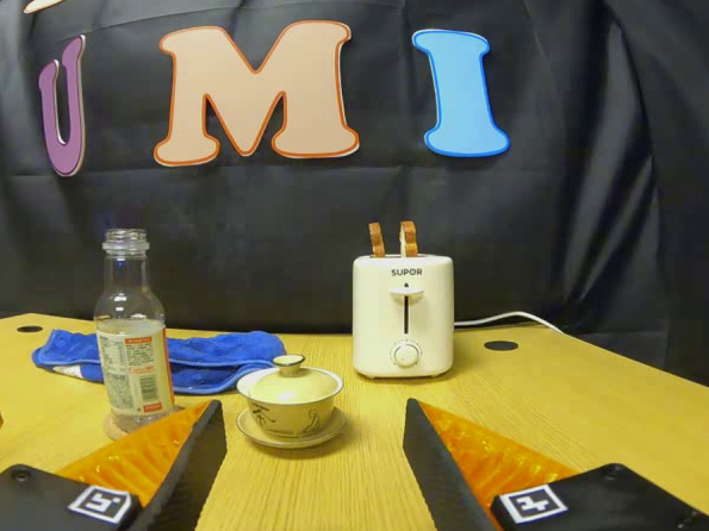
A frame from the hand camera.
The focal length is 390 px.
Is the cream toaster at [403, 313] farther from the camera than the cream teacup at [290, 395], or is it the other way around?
The cream toaster
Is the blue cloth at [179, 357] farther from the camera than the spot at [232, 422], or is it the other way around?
The blue cloth at [179, 357]
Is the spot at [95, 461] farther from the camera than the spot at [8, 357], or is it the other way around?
The spot at [8, 357]
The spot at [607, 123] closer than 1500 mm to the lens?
Yes
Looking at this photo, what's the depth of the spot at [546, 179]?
Around 672 mm
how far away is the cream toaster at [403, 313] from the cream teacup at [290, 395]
Around 212 mm
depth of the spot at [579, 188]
Around 672 mm
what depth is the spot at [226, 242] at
Around 696 mm
